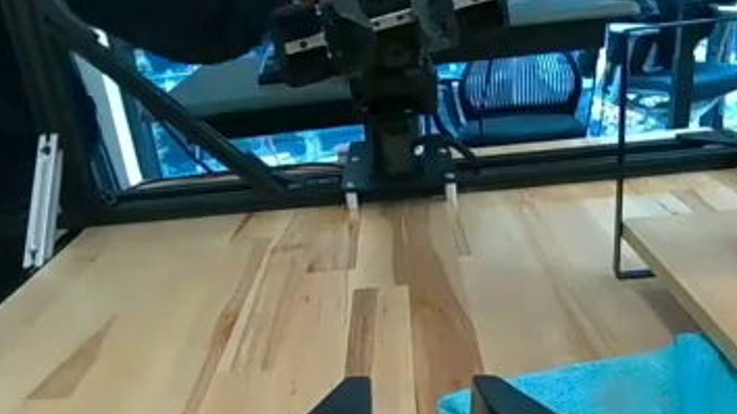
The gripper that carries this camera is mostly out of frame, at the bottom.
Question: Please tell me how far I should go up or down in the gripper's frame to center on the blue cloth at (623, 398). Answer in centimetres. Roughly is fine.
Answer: Move the gripper 12 centimetres down.

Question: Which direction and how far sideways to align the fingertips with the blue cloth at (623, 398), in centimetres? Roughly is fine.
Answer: Approximately 12 centimetres to the right.

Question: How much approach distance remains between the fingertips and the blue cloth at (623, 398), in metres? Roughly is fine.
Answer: Approx. 0.22 metres.

